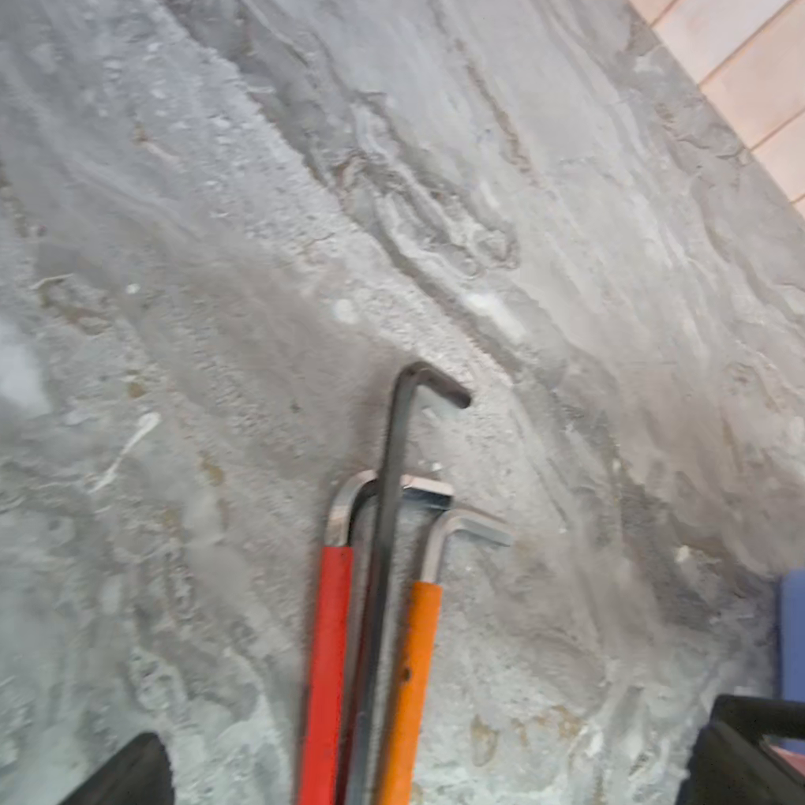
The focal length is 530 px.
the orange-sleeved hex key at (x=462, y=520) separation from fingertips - 5 inches
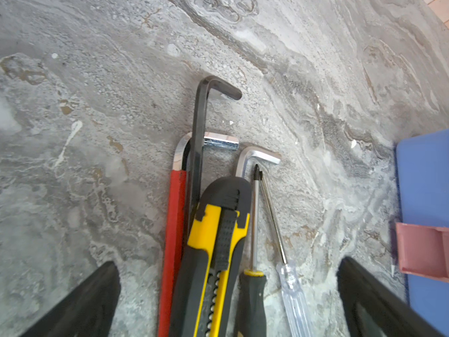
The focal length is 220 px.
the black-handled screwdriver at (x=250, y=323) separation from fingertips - 3 inches
